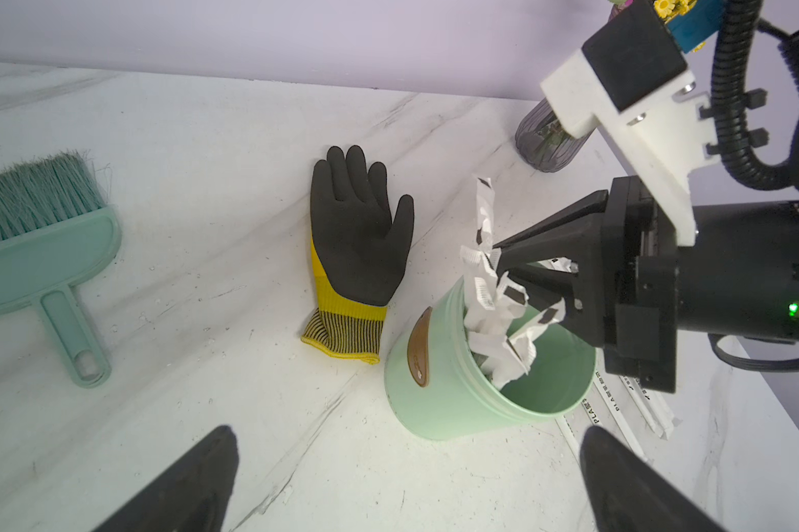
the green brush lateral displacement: 311 millimeters to the left
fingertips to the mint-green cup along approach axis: 111 millimeters
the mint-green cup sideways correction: 24 millimeters to the right
